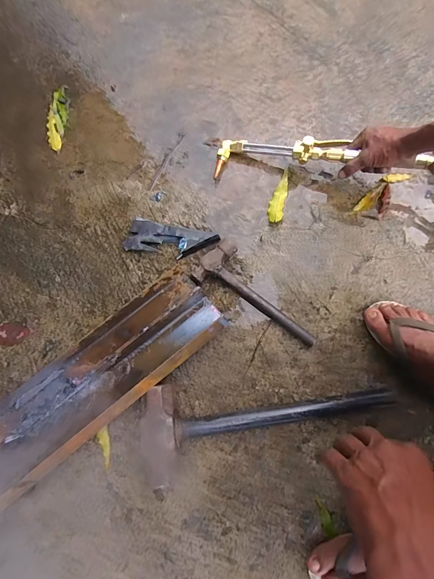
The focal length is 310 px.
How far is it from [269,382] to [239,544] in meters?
0.266

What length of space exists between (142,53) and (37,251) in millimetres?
526

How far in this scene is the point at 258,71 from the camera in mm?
734

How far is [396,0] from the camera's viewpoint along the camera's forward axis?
30.02 inches

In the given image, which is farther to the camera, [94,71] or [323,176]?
[94,71]

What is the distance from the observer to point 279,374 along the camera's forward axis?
0.581 m

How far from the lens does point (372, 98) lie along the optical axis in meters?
0.708

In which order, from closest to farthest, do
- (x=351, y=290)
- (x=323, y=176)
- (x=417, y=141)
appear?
(x=417, y=141) < (x=351, y=290) < (x=323, y=176)

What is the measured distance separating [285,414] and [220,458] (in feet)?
0.465

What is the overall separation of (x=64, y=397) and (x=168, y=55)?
0.788 meters

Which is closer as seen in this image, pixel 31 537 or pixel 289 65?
pixel 31 537

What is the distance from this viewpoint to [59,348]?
0.599 metres

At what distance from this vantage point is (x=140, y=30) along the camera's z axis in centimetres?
75.6

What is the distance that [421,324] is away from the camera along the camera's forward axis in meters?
0.545

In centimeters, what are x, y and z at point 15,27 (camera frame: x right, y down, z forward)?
(-48.7, -63.4, 76.3)

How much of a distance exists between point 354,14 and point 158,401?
97.9 centimetres

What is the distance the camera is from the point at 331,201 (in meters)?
0.660

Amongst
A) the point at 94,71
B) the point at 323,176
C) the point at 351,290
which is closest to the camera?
the point at 351,290

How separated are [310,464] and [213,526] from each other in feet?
0.634

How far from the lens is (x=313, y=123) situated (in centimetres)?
69.6

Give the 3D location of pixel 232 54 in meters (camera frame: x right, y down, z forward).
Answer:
(0.038, -0.559, 0.747)

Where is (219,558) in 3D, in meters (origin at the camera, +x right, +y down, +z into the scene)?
(0.004, 0.443, 0.515)

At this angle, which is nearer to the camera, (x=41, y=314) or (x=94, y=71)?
(x=41, y=314)
